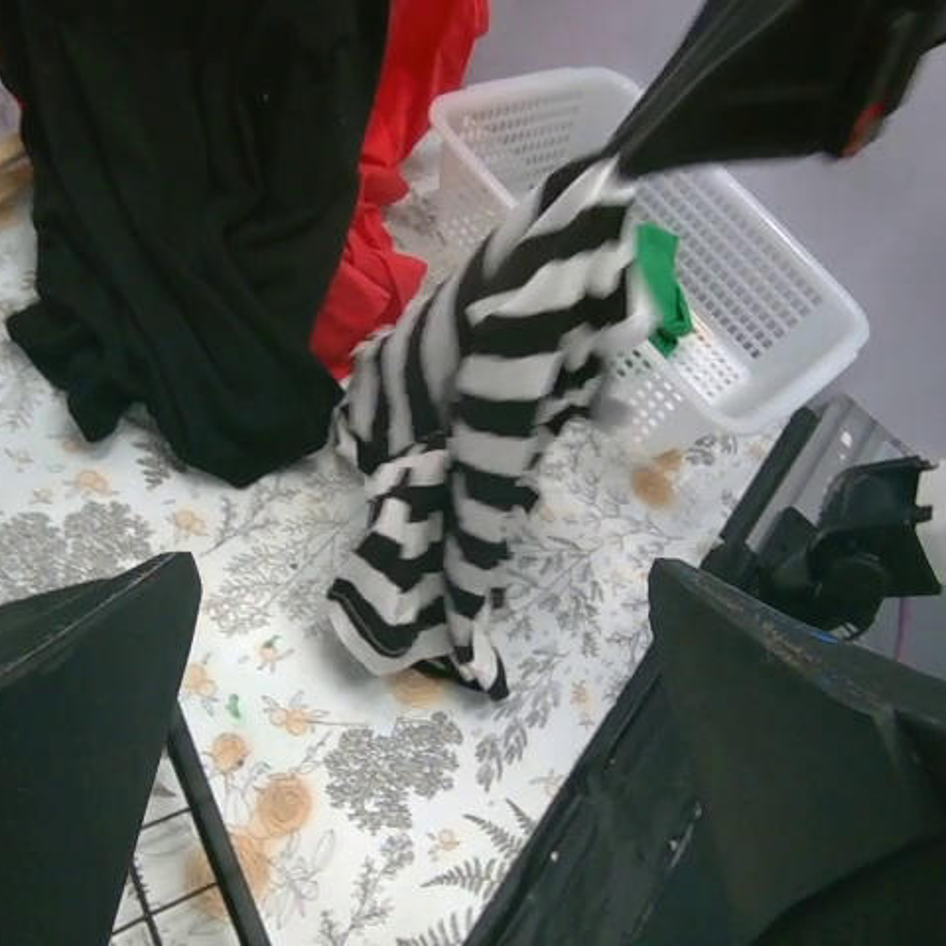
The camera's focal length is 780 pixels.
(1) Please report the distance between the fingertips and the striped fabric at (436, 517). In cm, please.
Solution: Around 23.8 centimetres, I'd say.
